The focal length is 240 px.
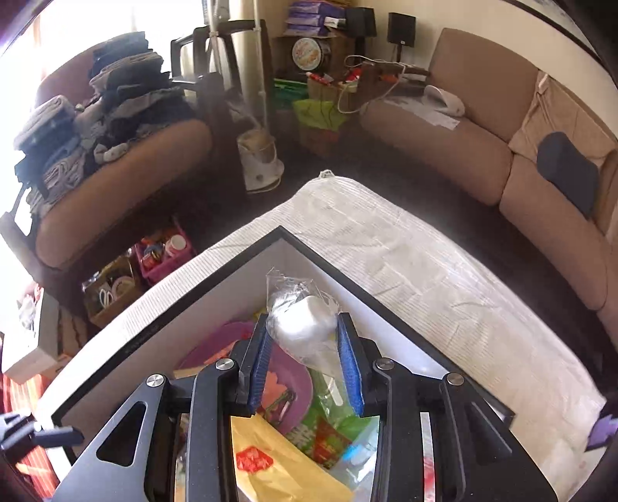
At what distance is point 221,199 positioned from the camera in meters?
0.85

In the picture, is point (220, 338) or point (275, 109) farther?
point (275, 109)

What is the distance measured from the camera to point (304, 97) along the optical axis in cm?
109.6

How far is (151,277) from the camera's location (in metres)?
0.68

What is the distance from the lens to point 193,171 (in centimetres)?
68.6

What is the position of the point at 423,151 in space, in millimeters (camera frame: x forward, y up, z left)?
(675, 354, -404)

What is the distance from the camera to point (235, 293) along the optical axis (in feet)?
0.67

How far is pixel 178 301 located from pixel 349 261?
0.729 feet

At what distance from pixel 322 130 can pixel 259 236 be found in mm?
945

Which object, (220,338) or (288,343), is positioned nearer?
(288,343)

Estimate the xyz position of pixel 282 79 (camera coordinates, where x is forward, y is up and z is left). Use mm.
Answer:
(1241, 1158, 136)

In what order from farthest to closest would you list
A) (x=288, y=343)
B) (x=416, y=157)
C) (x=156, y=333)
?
(x=416, y=157) > (x=156, y=333) > (x=288, y=343)

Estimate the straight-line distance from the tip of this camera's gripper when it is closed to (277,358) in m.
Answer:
0.11

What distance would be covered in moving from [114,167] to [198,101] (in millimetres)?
332

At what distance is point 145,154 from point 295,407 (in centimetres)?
72.1

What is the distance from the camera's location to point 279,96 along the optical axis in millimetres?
1182

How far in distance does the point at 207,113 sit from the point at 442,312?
2.566 feet

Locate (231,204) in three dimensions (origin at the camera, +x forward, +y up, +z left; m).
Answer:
(0.901, 0.204, 0.285)

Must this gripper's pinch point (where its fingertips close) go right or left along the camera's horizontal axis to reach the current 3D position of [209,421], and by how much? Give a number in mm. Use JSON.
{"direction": "left", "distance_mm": 24}

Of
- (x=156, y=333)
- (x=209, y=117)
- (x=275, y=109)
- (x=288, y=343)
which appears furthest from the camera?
(x=275, y=109)

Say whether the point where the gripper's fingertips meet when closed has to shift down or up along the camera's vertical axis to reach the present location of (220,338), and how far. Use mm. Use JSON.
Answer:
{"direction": "down", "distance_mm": 46}

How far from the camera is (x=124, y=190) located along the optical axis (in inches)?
20.75

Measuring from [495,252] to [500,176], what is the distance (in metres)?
0.27

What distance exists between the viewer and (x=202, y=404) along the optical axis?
49mm

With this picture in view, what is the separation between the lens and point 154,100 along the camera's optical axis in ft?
1.73

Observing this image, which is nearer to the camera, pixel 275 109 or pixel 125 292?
pixel 125 292

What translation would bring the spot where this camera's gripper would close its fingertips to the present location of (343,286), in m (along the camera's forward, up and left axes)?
(0.049, 0.013, -0.029)
